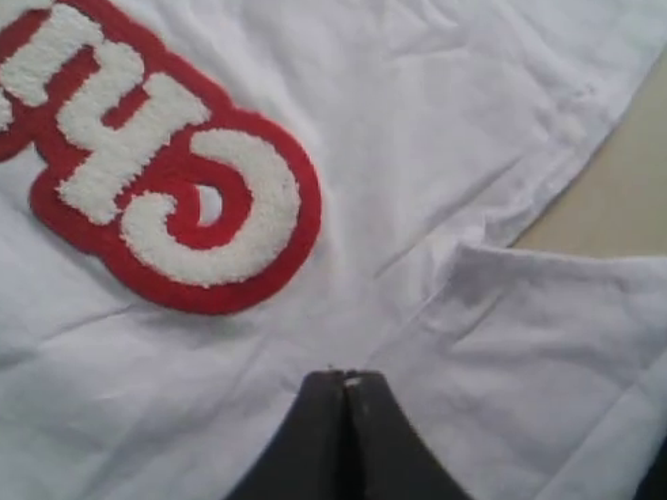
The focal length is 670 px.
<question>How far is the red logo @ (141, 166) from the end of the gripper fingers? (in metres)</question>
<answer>0.176 metres, roughly.</answer>
